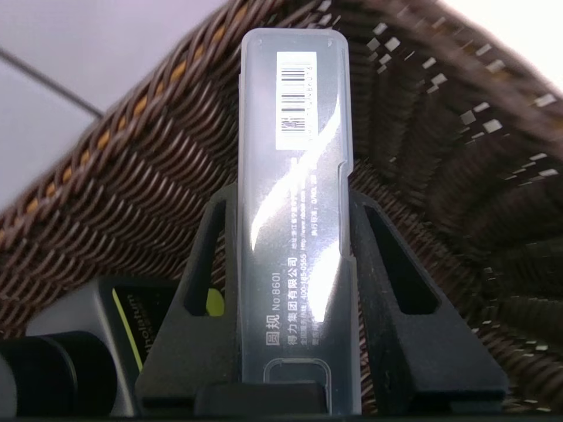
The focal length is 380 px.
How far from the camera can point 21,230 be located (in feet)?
0.52

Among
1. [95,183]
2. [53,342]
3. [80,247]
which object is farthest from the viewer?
[80,247]

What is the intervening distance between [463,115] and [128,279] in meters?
0.14

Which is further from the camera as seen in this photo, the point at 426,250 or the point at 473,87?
the point at 426,250

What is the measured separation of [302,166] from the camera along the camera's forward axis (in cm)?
15.2

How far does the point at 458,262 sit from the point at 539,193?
7.9 centimetres

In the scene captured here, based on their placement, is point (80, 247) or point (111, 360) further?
point (80, 247)

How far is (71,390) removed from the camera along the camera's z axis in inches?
4.06

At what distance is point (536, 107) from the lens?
11.2cm

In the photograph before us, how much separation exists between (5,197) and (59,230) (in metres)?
0.03

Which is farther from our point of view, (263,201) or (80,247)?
(80,247)

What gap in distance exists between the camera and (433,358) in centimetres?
9.8

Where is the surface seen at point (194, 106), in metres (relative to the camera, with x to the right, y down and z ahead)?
(-0.038, -0.045, 0.164)

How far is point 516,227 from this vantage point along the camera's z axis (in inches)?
5.77

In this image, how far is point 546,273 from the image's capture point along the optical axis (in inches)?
5.80

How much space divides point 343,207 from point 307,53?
6.6cm

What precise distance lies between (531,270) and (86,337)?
0.554 ft

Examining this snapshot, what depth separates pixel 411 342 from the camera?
0.338ft

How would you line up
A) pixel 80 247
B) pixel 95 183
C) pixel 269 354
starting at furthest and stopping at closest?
pixel 80 247
pixel 95 183
pixel 269 354

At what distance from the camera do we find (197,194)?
211 mm

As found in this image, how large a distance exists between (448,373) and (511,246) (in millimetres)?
86

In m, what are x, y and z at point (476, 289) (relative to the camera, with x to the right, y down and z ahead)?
(0.097, 0.040, 0.192)

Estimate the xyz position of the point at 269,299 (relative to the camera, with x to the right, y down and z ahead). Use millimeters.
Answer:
(-5, 34, 143)
